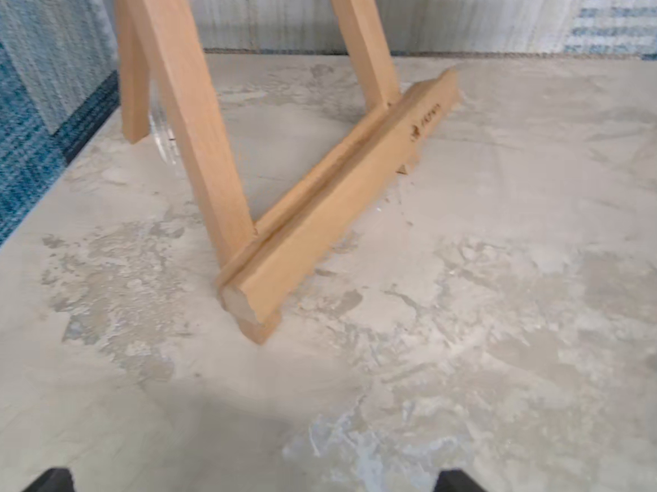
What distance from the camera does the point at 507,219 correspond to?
25.3 centimetres

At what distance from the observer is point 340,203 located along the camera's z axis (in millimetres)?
179

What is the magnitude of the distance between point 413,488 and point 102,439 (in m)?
0.14

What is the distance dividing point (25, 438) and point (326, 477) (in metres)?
0.14

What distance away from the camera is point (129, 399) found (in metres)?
0.17

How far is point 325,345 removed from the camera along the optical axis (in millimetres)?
192

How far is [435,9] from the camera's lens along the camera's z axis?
39.0 centimetres

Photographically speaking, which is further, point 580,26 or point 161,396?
point 580,26

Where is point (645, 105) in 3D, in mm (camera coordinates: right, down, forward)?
(225, -93, 333)

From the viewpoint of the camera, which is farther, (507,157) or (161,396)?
(507,157)

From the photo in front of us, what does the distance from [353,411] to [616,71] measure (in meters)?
0.35

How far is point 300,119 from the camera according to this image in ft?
1.05

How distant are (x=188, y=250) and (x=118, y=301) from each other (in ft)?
0.17

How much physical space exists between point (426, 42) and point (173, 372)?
0.37 meters

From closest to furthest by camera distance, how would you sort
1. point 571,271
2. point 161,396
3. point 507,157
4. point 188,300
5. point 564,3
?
point 161,396 < point 188,300 < point 571,271 < point 507,157 < point 564,3

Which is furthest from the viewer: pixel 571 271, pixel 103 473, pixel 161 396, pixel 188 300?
pixel 571 271

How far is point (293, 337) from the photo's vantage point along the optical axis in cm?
19.4

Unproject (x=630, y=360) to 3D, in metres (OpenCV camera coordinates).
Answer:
(0.133, 0.050, 0.198)

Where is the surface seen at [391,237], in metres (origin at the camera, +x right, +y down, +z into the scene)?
(0.035, -0.004, 0.240)

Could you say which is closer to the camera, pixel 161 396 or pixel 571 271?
pixel 161 396

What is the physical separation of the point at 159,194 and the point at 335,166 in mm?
136

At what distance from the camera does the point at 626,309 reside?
21.6cm

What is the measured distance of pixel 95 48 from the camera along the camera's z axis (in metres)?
0.38
